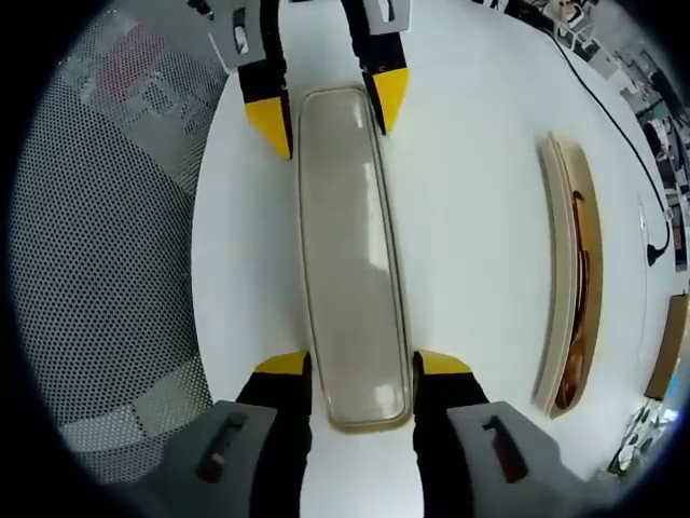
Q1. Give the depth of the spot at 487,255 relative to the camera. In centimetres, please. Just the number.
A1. 12.8

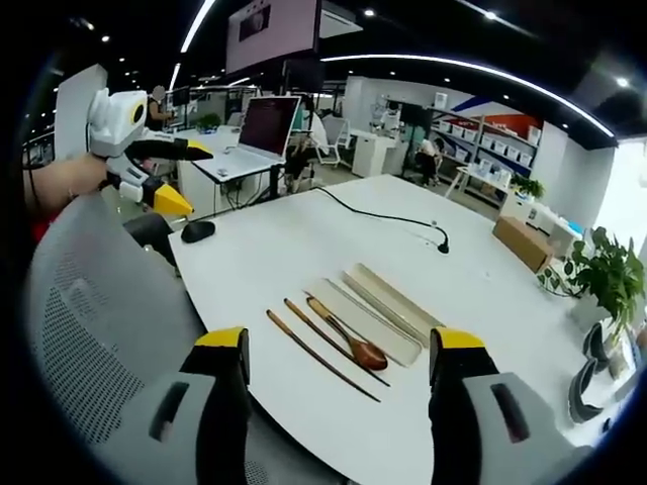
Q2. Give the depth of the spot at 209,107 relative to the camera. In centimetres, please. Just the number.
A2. 372.6

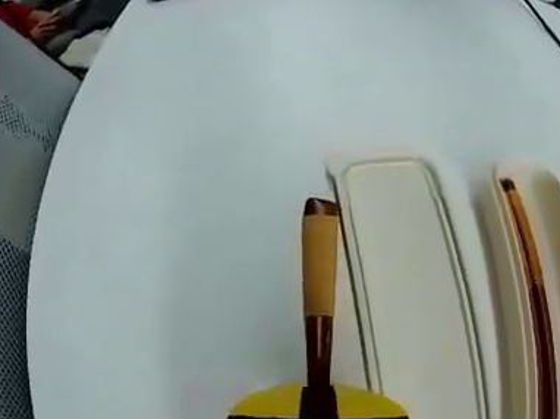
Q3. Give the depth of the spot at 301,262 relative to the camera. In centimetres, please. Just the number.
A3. 14.0

